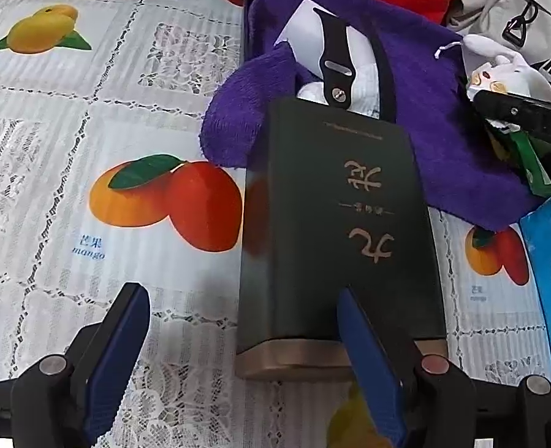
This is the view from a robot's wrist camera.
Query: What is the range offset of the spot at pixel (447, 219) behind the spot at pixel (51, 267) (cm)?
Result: 9.6
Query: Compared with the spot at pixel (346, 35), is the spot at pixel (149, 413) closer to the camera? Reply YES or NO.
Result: YES.
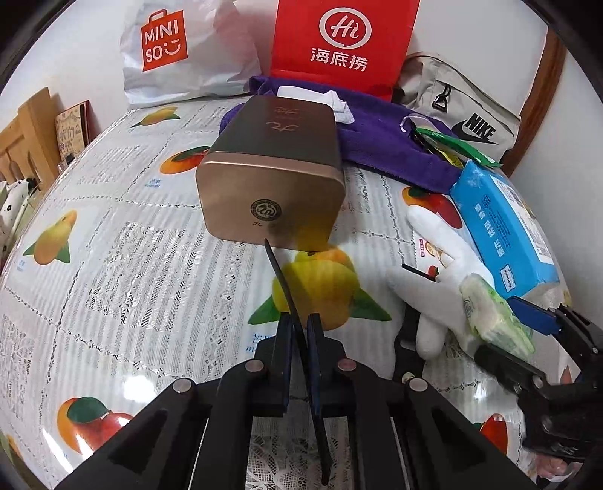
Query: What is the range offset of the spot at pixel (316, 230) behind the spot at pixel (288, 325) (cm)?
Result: 3.1
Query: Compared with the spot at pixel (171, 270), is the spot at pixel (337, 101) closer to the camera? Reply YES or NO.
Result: NO.
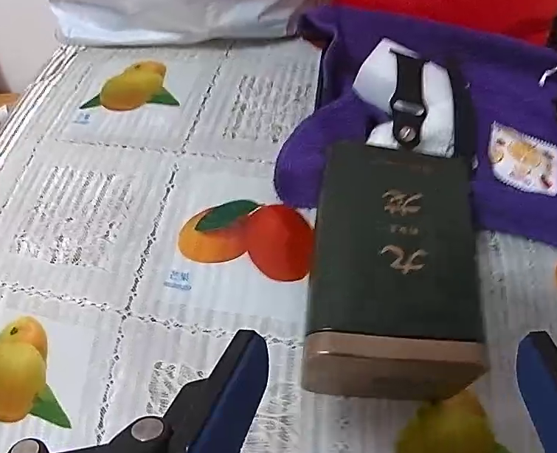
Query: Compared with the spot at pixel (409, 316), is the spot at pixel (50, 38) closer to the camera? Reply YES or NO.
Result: NO.
